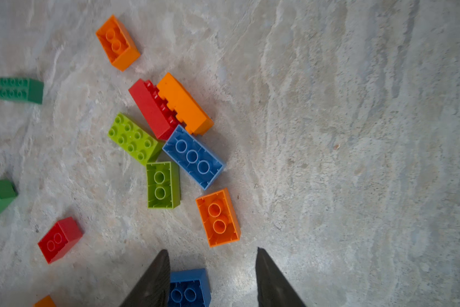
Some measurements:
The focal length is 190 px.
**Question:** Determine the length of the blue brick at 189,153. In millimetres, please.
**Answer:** Probably 65 mm.

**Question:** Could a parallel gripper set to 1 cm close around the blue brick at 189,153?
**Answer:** no

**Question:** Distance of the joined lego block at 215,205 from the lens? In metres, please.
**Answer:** It's roughly 0.196 m from the lens.

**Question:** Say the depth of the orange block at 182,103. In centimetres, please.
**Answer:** 19.1 cm from the camera.

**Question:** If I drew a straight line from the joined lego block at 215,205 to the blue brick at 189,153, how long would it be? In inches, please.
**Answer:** ~2.3 in

